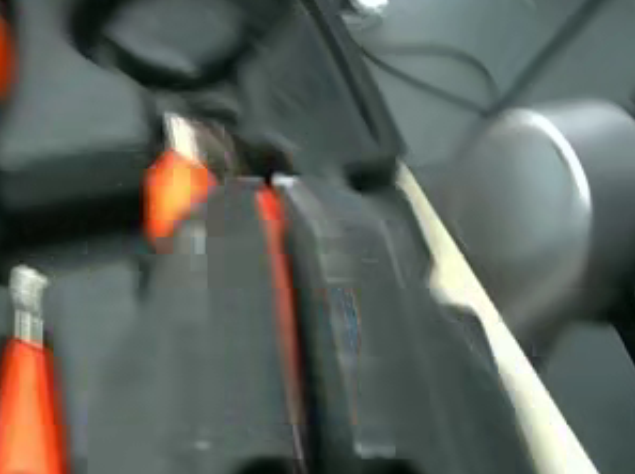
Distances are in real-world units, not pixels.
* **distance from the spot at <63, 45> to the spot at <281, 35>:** 54 millimetres
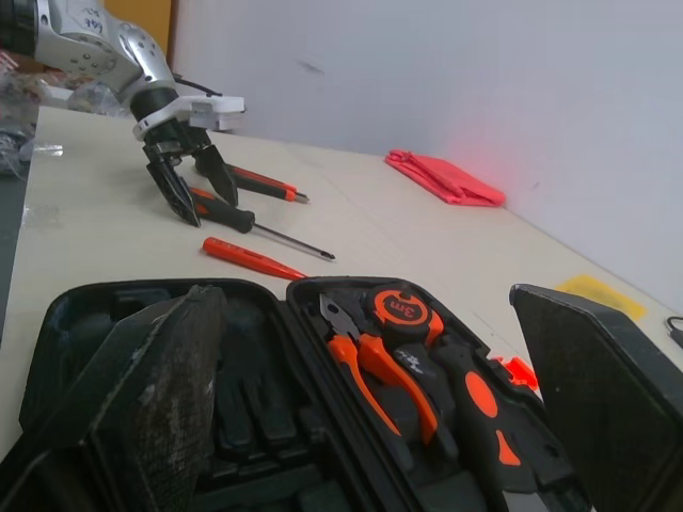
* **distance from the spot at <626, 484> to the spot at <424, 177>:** 803 millimetres
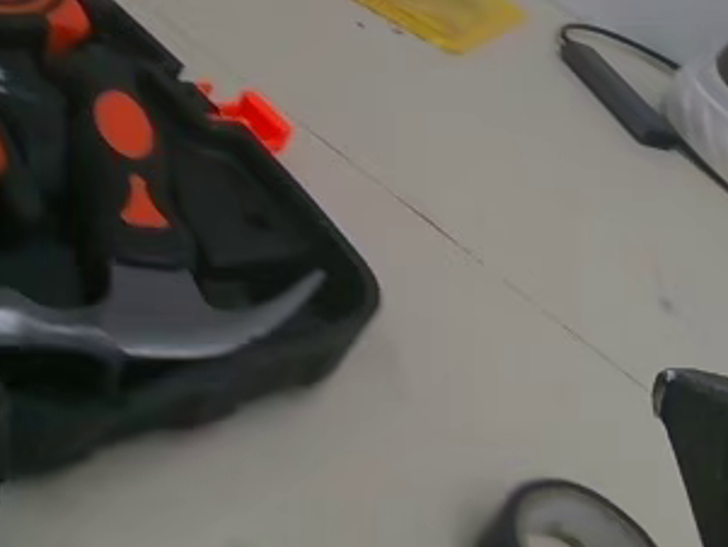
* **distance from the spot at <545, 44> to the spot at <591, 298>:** 315 millimetres
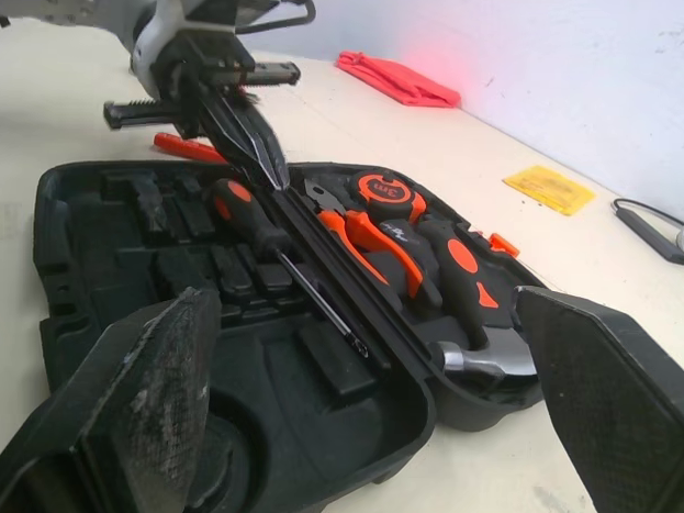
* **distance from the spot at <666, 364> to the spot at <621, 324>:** 9 millimetres
